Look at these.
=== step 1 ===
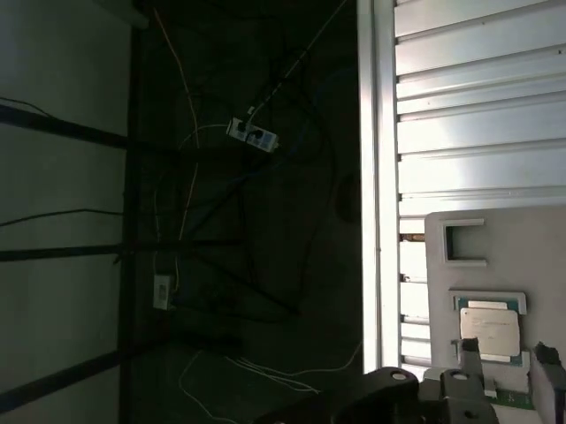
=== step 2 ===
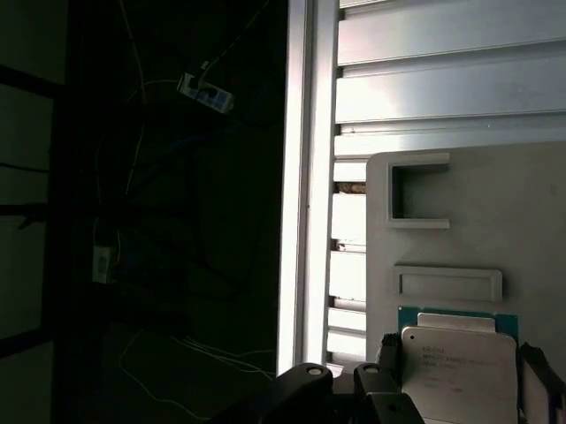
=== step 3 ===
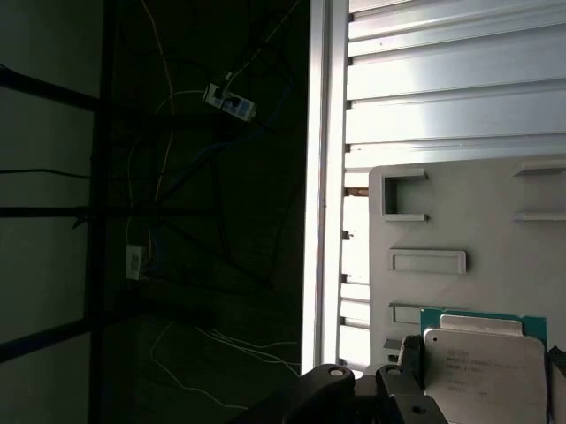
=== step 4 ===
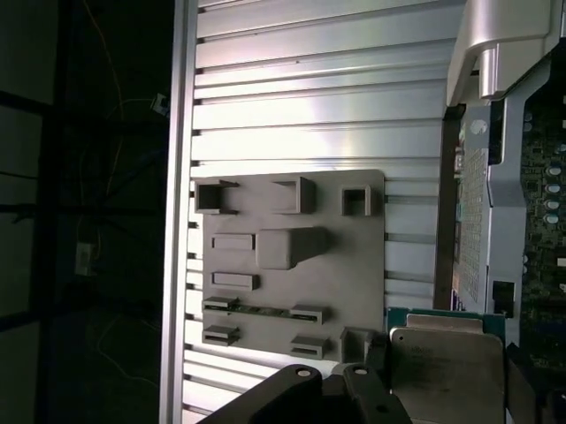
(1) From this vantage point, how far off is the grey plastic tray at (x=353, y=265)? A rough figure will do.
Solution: 1 foot
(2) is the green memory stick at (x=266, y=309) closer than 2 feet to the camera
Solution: yes
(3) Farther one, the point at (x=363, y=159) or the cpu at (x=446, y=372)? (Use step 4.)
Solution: the point at (x=363, y=159)
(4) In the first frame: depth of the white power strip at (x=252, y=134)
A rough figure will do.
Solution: 4 feet
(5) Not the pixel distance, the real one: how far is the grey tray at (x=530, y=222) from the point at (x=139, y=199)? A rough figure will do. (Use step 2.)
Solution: 4 feet
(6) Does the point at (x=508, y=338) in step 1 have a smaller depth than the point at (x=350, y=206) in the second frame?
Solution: no
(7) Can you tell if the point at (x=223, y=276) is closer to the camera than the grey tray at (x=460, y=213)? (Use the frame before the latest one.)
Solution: no
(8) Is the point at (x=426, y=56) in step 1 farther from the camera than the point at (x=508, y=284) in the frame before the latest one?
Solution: yes
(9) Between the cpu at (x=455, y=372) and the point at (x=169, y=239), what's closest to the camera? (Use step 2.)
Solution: the cpu at (x=455, y=372)
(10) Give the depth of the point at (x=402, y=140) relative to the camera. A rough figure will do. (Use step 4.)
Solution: 1 foot
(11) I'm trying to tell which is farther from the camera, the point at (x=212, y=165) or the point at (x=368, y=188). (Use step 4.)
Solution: the point at (x=212, y=165)
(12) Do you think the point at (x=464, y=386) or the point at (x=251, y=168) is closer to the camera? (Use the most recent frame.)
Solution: the point at (x=464, y=386)
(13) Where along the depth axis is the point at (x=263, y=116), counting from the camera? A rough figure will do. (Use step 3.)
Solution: 4 feet
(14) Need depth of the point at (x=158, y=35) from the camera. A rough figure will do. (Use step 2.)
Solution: 4 feet
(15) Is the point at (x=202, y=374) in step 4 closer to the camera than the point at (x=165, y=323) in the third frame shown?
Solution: yes
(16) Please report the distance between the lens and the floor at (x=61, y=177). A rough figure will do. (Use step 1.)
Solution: 4 feet
